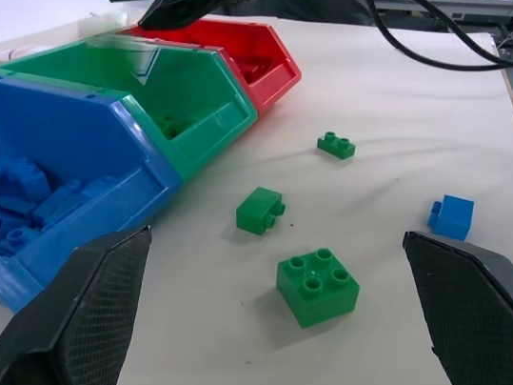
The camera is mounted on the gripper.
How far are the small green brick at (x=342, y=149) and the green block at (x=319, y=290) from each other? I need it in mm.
171 mm
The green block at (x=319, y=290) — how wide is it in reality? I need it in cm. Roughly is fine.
4 cm
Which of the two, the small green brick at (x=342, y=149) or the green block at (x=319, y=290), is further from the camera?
The small green brick
